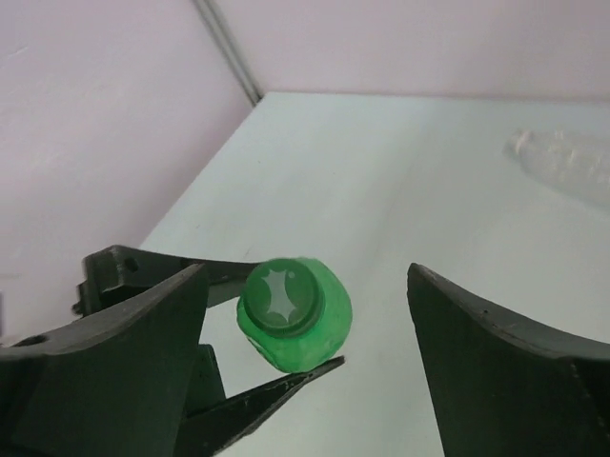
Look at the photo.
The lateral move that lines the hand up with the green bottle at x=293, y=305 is 0.005 m left.
